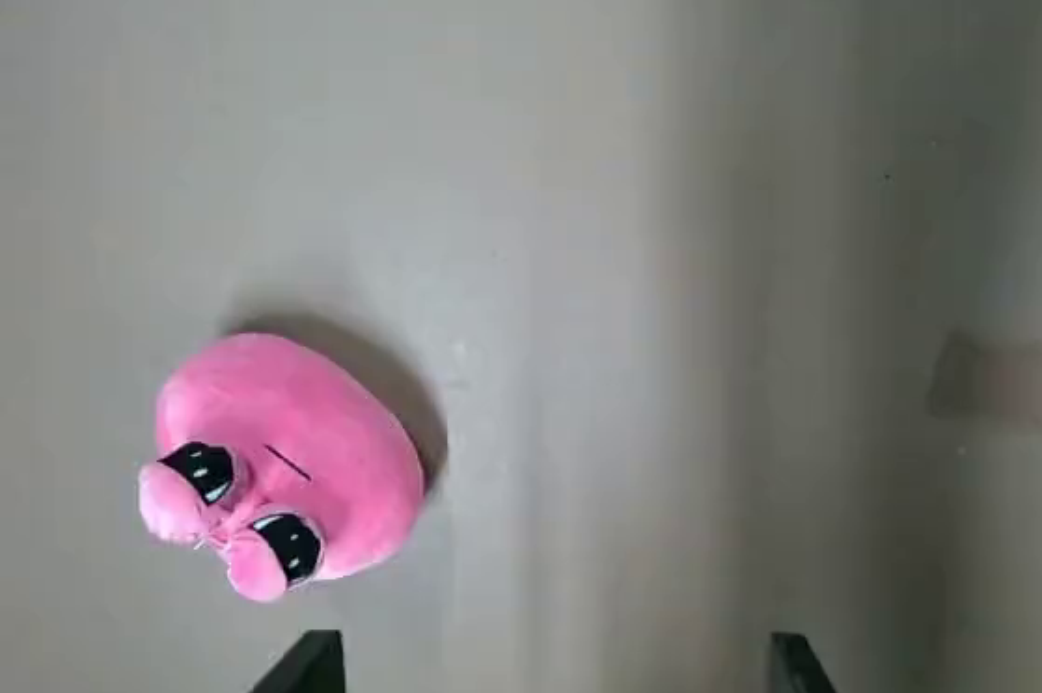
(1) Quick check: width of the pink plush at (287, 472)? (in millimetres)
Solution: 192 millimetres wide.
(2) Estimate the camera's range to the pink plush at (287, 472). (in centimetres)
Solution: Somewhere near 45.2 centimetres.
